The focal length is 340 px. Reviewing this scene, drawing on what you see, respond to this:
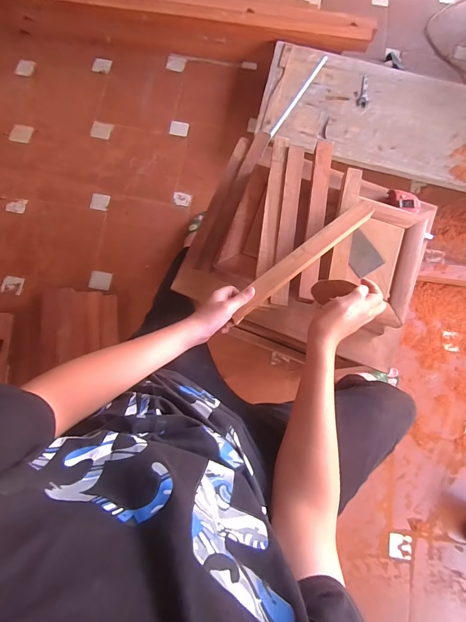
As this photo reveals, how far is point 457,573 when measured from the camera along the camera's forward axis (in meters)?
1.061

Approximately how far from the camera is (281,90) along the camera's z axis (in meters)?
1.263

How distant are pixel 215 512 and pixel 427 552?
1.140 metres

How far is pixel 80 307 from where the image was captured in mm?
1155

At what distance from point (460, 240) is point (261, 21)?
45.51 inches

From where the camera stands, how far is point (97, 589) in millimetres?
204

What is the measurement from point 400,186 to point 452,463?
1008 millimetres

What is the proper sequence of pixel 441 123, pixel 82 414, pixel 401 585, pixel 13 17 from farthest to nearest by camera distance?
1. pixel 13 17
2. pixel 441 123
3. pixel 401 585
4. pixel 82 414

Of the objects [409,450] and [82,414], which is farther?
[409,450]

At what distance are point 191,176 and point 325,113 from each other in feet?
1.804

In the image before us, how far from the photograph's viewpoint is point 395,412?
0.592 metres

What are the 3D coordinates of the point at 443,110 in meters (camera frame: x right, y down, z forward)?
(0.794, -0.754, 1.273)

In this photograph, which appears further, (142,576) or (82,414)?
(82,414)

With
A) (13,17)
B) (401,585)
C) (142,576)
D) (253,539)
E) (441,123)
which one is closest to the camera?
(142,576)

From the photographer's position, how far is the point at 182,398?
0.457 m

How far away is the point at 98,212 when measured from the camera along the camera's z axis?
4.213 feet

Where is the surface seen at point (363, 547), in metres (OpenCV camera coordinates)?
(0.409, 0.742, 1.060)

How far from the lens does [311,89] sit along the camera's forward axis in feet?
4.168

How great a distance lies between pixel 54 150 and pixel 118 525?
1456 mm

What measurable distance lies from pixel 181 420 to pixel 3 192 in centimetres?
133.7

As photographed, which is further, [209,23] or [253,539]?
[209,23]

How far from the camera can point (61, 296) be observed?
1.169m

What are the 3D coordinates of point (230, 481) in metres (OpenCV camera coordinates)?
(-0.002, 0.167, 0.330)
